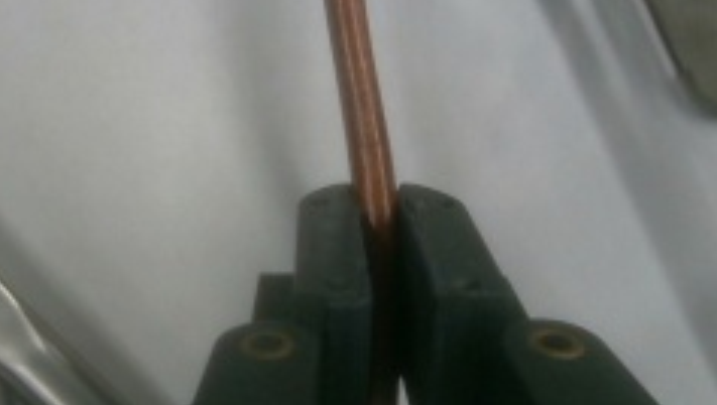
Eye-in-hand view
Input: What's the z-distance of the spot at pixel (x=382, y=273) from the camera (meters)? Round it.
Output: around 0.09 m
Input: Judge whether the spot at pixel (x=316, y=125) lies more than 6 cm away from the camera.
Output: yes
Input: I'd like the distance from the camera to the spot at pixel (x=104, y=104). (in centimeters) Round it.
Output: around 13 cm
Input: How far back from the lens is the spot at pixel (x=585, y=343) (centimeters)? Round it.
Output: around 7 cm
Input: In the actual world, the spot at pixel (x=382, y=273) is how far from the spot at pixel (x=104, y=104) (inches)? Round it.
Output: around 3 in
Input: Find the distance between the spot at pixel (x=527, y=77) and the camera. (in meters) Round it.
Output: around 0.15 m
